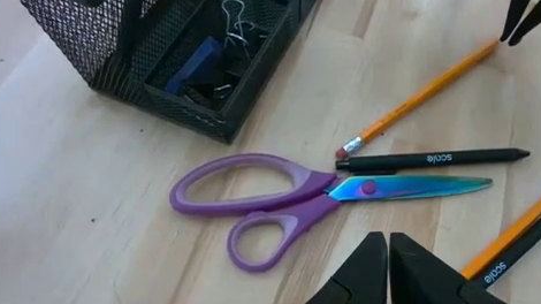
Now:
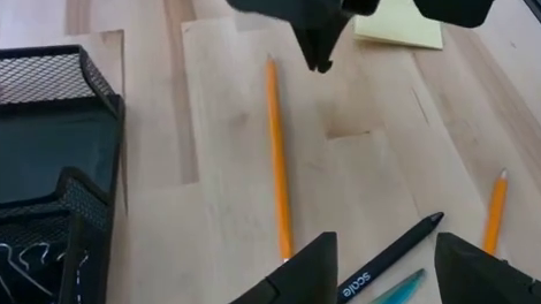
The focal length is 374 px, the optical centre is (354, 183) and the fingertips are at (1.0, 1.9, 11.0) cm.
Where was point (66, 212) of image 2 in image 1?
[285, 3]
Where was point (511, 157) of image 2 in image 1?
out of view
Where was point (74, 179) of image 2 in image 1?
out of view
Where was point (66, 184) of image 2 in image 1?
out of view
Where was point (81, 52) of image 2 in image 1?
out of view
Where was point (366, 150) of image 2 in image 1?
[496, 83]
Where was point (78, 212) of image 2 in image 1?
[289, 8]
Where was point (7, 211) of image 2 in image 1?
out of view
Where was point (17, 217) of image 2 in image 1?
out of view
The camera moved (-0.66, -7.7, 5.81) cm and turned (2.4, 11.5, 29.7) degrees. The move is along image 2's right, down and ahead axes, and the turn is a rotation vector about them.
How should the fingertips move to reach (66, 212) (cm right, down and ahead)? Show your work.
In image 1: (285, 3)
Lens distortion: small
Corrected for the turn = (285, 3) rotated by (-2.4, -11.5, -29.7) degrees = (124, 88)
Shift in y = 88 - 212 = -124 px
Pixels from centre = 88 - 183 = -95 px
Depth = (focal length * move down - pixels from centre * move ahead) / shift = (374 * (-7.7) - (-95) * 5.81) / (-124) = (-2879.8 - (-551.95)) / (-124) = -2327.85 / (-124) = 18.8 cm
Right of the camera ~ -14.7 cm
Down from the camera ~ 1.5 cm
Offset = (right, down, depth) - fingertips = (-14.7, 1.5, 18.8) - (1.0, 1.9, 11.0) = (-15.7, -0.4, 7.8) cm
Between the fingers? no
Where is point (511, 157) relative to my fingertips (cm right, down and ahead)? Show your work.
In image 1: out of view, so can't triangulate
Depth by eye ~ 27.0 cm
Right of the camera = (x - centre x) * depth / focal length = (511 - 354) * 27.0 / 374 = 11.3 cm
Down from the camera = (y - centre y) * depth / focal length = (157 - 183) * 27.0 / 374 = -1.9 cm
Offset = (right, down, depth) - fingertips = (11.3, -1.9, 27.0) - (1.0, 1.9, 11.0) = (10.3, -3.8, 16.0) cm
Between the fingers? no
